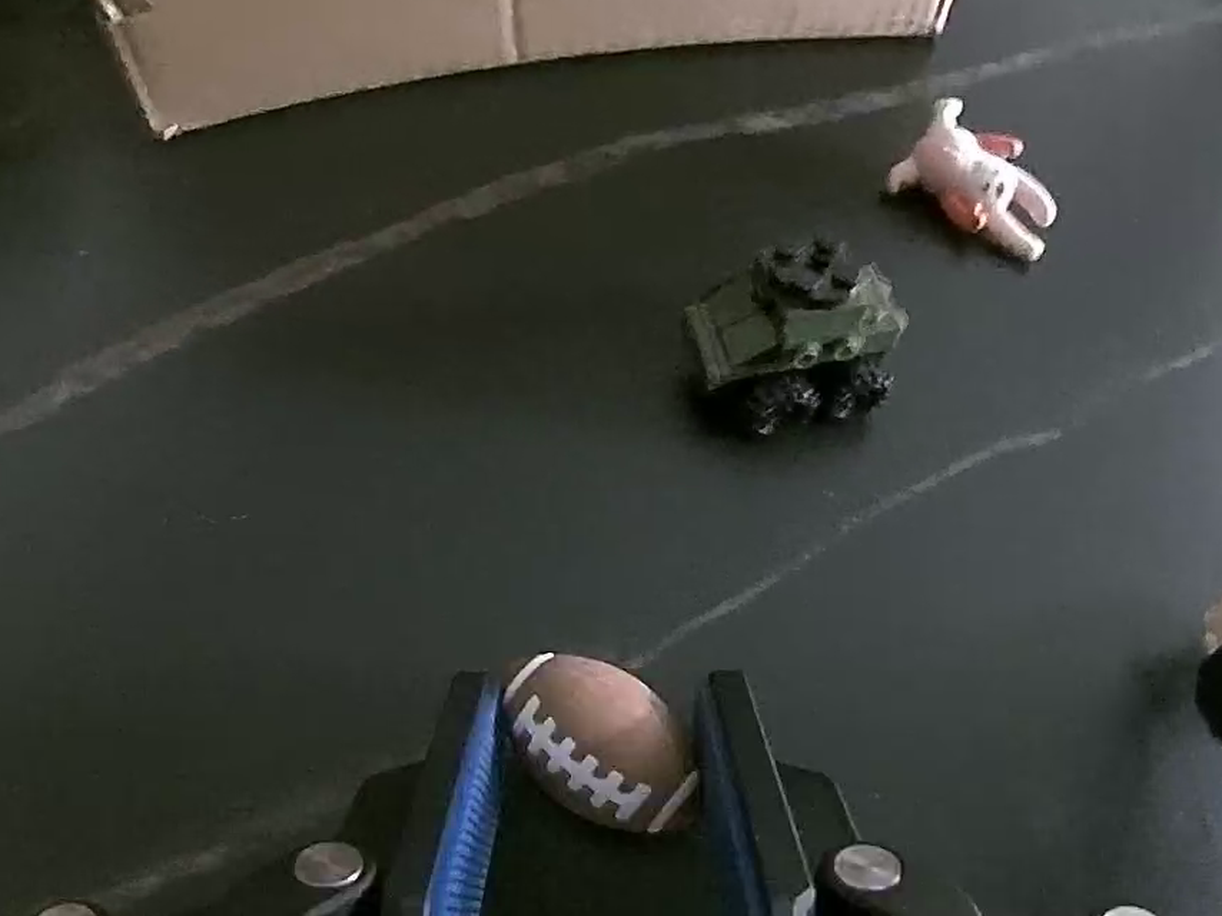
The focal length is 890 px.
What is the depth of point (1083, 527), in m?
0.16
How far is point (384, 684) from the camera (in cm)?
14.5
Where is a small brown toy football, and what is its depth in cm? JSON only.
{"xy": [600, 739], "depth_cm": 10.8}
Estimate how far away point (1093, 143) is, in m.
0.21
